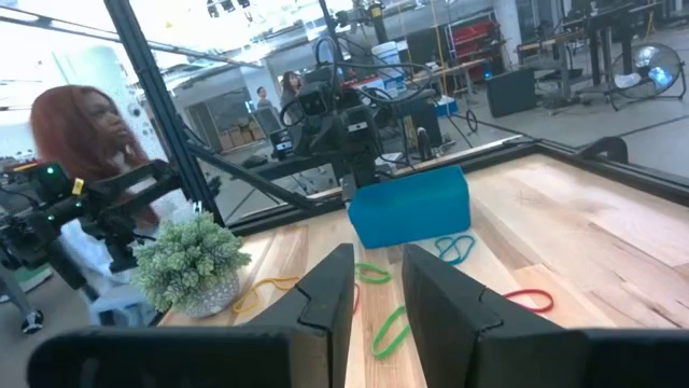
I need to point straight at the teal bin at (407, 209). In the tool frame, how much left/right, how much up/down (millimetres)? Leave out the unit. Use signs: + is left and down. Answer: -77, 142
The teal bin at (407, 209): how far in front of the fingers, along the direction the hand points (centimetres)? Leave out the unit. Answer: 37.6
